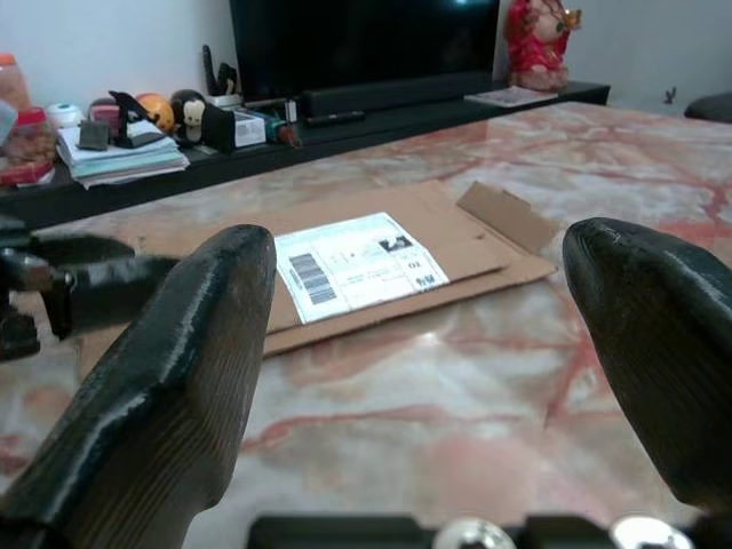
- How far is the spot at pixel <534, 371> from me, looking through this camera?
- About 22.9 cm.
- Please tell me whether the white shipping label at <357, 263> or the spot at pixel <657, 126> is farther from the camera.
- The spot at pixel <657, 126>.
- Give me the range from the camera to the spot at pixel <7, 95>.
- About 97.5 cm.
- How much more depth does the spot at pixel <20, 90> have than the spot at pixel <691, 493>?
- About 92.8 cm.
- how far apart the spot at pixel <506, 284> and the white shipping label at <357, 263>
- About 9.9 cm.
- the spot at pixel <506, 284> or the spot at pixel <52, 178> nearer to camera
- The spot at pixel <506, 284>.
